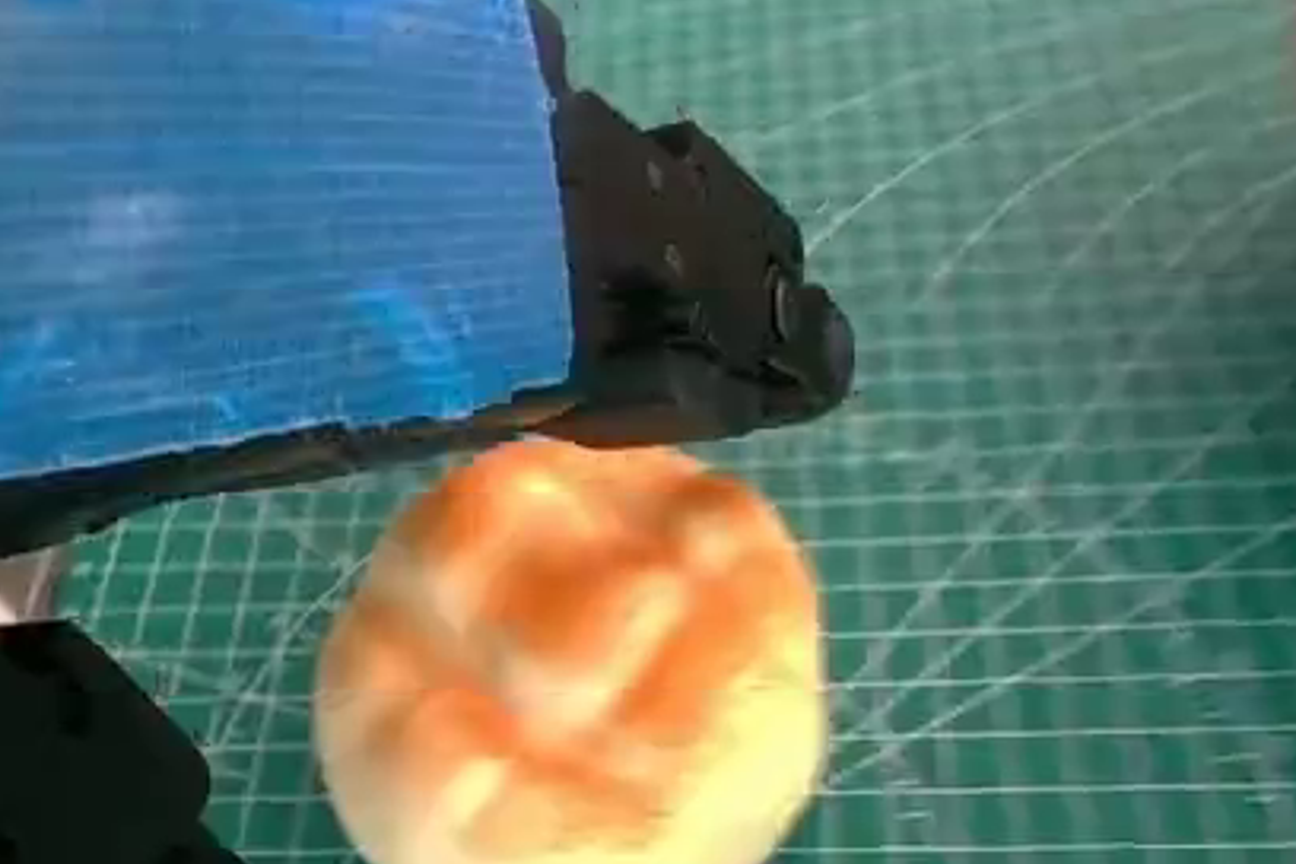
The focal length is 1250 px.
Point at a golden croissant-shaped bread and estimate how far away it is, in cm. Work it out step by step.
Position in the image: (570, 722)
Opposite edges: (319, 689), (821, 689)
Size in pixels = 821 − 319 = 502 px
Physical size ≈ 7.1 cm
Depth = focal length × physical size ÷ size in pixels = 1250 × 7.1 ÷ 502 = 17.7 cm
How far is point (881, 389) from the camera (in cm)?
24.2
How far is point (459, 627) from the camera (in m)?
0.17
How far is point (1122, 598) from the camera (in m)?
0.21
